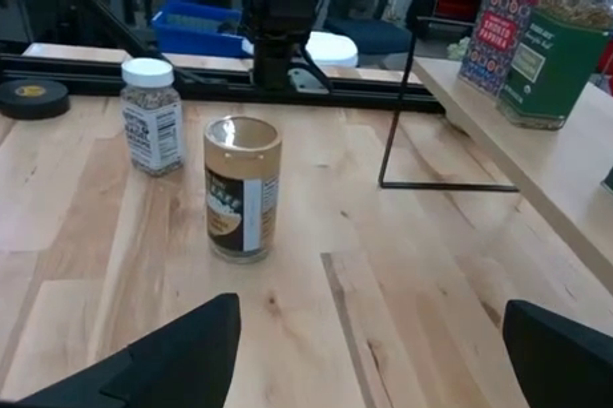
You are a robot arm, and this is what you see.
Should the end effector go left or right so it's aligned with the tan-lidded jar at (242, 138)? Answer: left
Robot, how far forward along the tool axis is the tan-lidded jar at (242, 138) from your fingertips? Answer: 248mm
